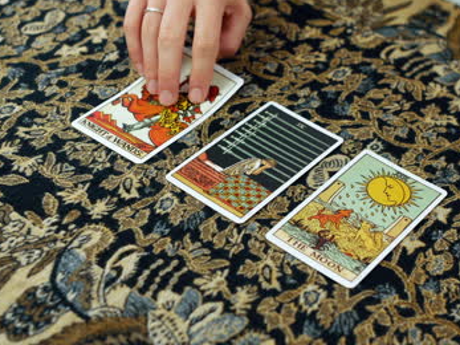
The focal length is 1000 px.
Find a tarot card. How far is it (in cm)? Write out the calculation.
Location: (355, 218)
Edge pixels: (289, 252), (426, 181)
Span in the image = sqrt((426 - 289)^2 + (252 - 181)^2) = 154 px
Physical span: about 10.7 cm
Depth = focal length * physical span / span in the image = 1000 * 10.7 / 154 = 69.5 cm
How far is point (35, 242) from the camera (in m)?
0.678
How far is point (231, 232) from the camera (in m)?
0.686
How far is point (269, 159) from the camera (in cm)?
73.3
